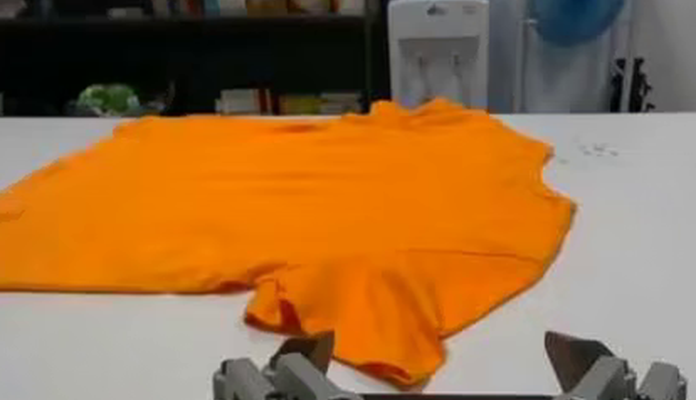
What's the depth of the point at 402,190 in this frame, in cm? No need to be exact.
Roughly 52 cm.
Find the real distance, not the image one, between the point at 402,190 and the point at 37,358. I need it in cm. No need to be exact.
Roughly 31 cm.
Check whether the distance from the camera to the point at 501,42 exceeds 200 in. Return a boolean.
False
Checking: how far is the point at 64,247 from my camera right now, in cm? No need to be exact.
Roughly 46 cm.
